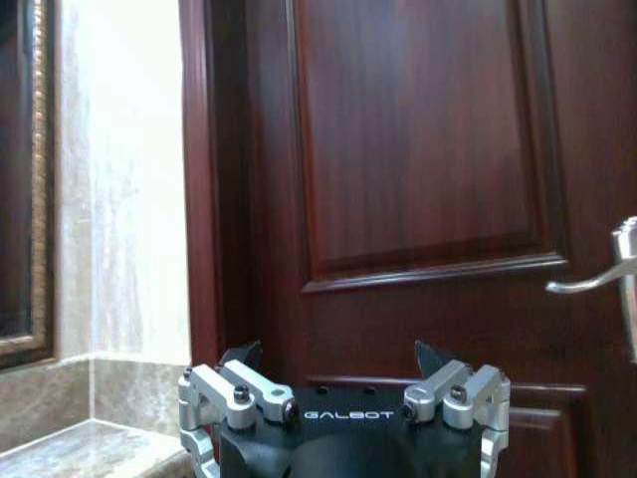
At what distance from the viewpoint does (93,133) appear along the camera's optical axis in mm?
825

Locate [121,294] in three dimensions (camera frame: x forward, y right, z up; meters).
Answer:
(0.720, -0.455, -0.088)

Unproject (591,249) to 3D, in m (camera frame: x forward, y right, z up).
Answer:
(0.428, 0.349, -0.008)

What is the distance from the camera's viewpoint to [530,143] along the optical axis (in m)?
0.469

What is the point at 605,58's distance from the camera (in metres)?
0.432

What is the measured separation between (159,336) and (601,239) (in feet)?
2.445

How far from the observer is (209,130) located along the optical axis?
64.2 centimetres

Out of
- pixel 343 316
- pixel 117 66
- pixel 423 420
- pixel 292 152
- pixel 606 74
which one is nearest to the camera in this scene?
pixel 423 420

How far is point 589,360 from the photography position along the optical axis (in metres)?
0.423

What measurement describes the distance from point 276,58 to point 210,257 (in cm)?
34.7

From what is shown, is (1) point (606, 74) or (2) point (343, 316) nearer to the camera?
(1) point (606, 74)

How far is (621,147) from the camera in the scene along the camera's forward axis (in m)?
0.420

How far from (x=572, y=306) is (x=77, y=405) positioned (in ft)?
3.251

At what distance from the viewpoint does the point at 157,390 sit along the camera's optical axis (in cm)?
63.7

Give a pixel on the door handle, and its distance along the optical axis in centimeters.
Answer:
(597,280), 40.2 centimeters

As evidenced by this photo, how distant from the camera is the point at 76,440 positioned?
2.202 feet

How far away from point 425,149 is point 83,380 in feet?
2.803

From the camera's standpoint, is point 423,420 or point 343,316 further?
point 343,316
